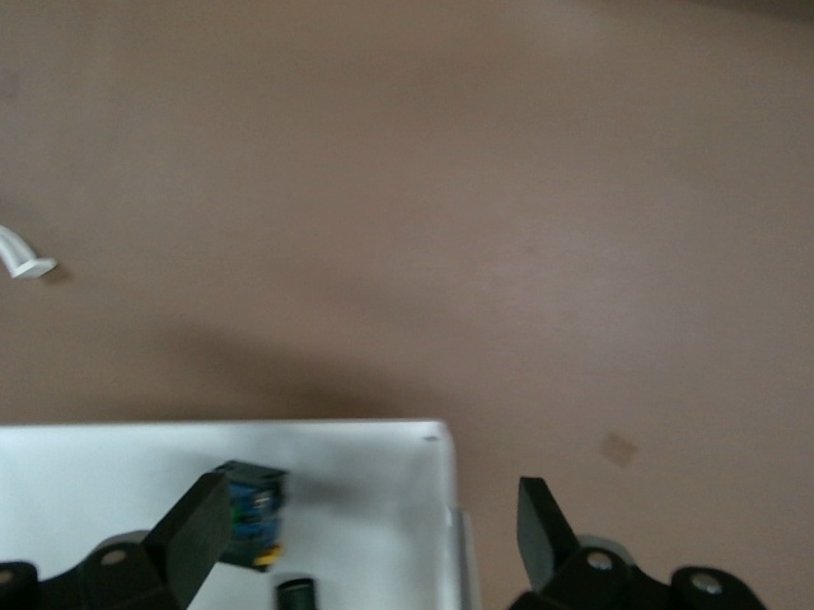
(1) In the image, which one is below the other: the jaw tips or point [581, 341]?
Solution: the jaw tips
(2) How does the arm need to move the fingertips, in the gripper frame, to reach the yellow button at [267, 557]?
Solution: 5.7 centimeters to the left, then 6.9 centimeters down, then 6.4 centimeters forward
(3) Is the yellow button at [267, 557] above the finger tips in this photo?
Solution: no
